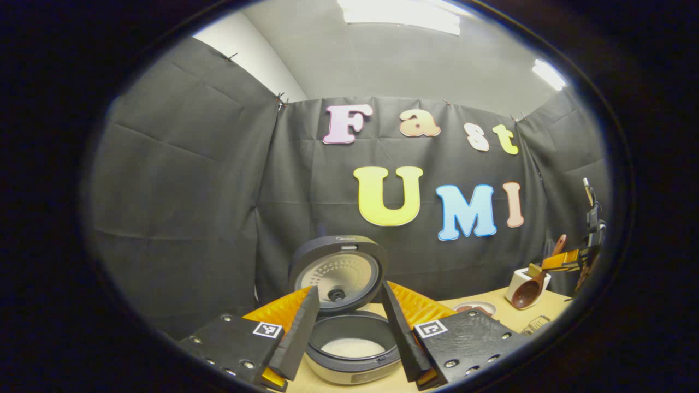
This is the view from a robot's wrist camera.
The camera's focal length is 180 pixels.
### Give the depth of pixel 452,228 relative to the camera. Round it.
75 centimeters.

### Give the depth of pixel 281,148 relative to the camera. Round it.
97 centimeters.

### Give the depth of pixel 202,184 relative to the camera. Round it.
55 centimeters.

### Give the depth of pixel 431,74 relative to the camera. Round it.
173 centimeters.

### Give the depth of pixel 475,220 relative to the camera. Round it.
74 centimeters.

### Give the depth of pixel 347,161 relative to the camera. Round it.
91 centimeters.

